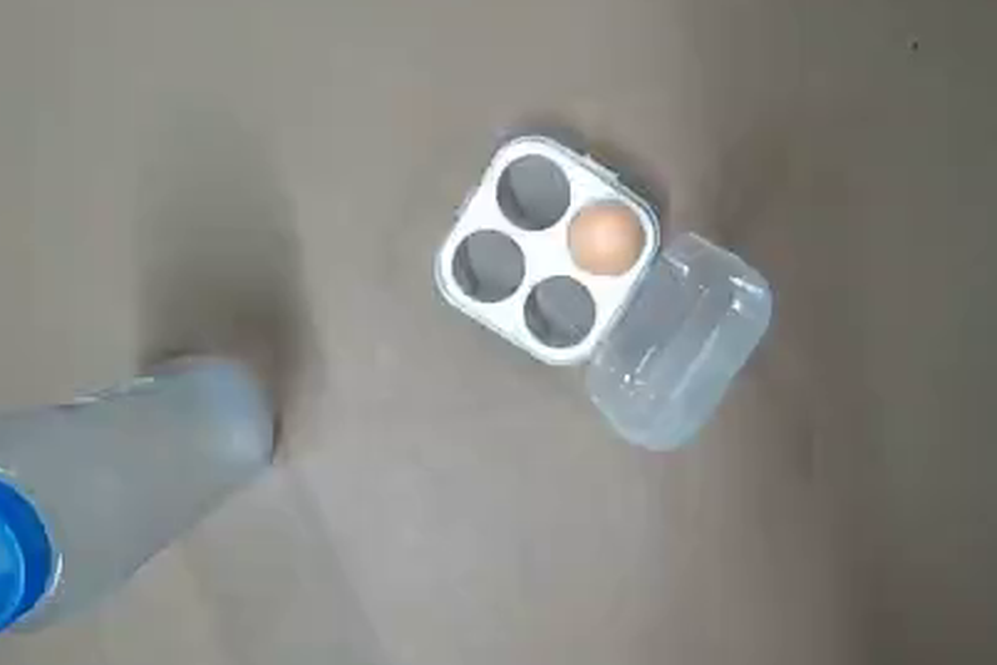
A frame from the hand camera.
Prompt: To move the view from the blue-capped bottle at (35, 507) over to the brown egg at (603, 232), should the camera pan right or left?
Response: right

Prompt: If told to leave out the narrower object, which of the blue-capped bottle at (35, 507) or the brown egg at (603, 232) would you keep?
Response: the blue-capped bottle

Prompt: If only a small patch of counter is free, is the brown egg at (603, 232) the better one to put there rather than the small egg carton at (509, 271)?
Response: yes

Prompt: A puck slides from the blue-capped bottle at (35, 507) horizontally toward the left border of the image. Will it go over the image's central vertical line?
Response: no

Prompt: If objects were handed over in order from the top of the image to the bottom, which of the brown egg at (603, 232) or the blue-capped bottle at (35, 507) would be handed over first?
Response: the brown egg

